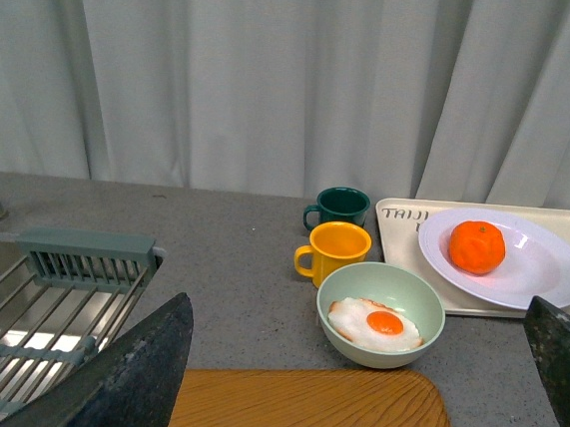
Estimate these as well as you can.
Q1. Looking at the wrist feed, should the fingers be moved up or down to point at the wooden board at (344, 418)?
A1. down

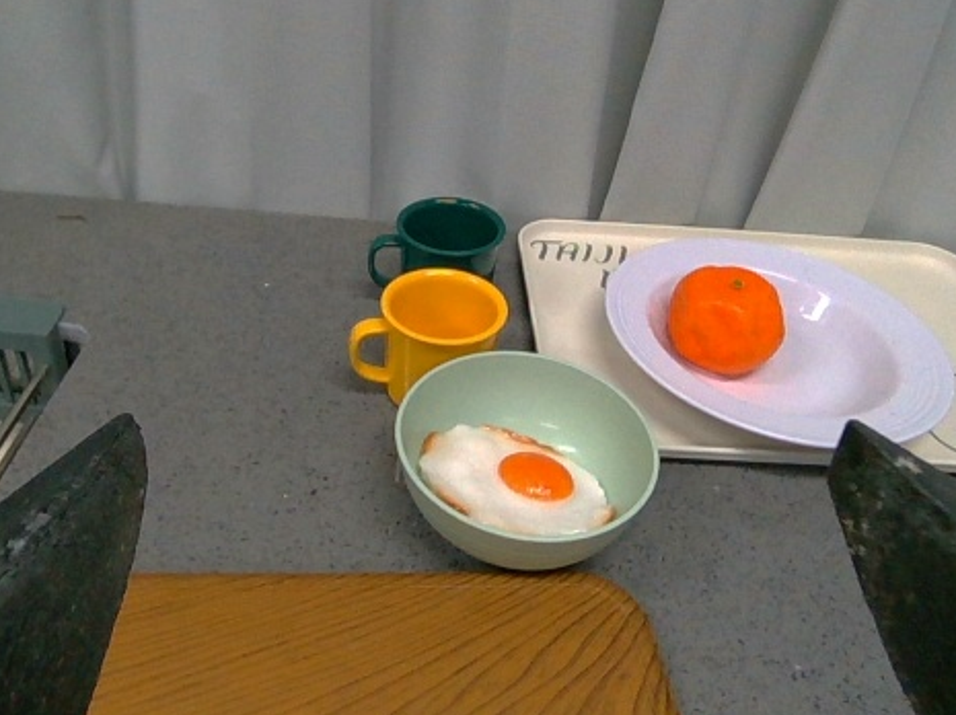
Q2. Looking at the wrist feed, should the fingers be moved up or down to point at the wooden board at (253, 674)?
A2. down

